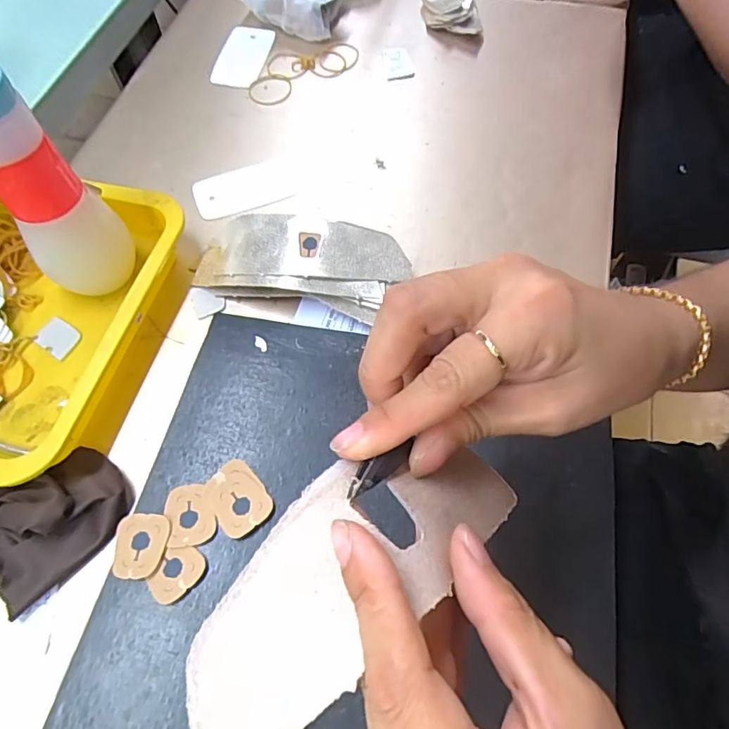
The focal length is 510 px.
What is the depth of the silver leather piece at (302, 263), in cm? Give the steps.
Edge pixels: (222, 236), (412, 276)
Actual span ≈ 16.1 cm
Apparent span = √((412 − 222)² + (276 − 236)²) = 194 px
Depth = focal length × actual span ÷ apparent span = 510 × 16.1 ÷ 194 = 42.3 cm
